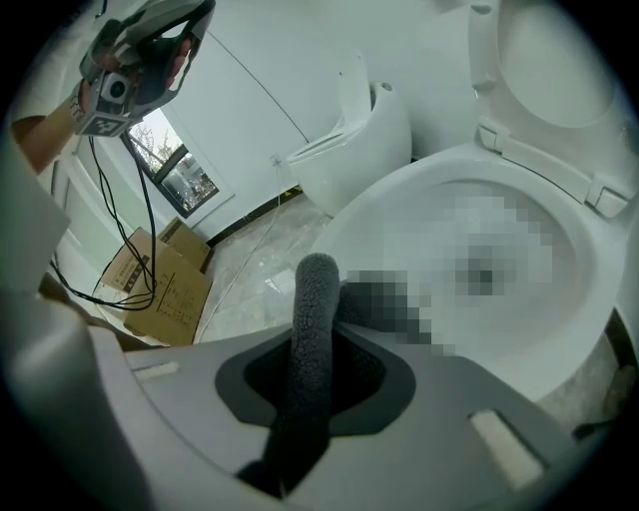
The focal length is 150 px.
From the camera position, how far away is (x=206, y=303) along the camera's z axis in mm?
898

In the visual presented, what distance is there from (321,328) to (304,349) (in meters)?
0.016

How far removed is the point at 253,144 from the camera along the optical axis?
1.079m

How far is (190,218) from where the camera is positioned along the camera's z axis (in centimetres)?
134.3

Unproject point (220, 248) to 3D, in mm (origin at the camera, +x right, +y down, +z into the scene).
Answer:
(-1070, -34, 1430)

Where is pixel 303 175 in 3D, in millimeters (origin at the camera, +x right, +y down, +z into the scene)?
(-87, -362, 672)

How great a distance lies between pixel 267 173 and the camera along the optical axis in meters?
1.257

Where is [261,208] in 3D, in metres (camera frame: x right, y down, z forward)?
(-0.604, -0.434, 1.430)

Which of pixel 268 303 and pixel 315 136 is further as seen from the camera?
pixel 315 136

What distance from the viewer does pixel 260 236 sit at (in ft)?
3.913

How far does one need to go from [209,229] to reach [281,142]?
3.937 feet

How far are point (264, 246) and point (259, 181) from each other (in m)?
0.679

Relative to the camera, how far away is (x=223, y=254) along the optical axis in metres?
1.301

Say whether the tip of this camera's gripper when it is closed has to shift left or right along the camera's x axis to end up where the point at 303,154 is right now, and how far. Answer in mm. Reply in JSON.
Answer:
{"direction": "left", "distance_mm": 74}

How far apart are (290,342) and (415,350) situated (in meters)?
0.073

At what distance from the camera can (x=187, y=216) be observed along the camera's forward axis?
1.452 meters

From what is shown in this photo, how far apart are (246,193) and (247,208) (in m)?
0.157

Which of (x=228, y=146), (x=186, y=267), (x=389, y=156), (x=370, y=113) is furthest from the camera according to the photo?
(x=228, y=146)

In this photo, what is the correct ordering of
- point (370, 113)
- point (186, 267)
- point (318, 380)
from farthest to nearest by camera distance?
point (186, 267)
point (370, 113)
point (318, 380)

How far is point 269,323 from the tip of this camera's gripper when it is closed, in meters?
0.608

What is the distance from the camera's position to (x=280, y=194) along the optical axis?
1.382 meters

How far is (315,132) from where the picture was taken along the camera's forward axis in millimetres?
1108

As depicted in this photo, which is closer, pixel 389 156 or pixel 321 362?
pixel 321 362

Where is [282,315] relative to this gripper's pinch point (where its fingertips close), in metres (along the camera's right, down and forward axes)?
(-0.161, 0.225, 0.503)

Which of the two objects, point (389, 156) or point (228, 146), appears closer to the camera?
point (389, 156)

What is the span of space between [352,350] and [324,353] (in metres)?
0.016

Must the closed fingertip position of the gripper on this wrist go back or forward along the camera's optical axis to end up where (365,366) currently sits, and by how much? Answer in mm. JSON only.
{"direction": "back", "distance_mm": 38}
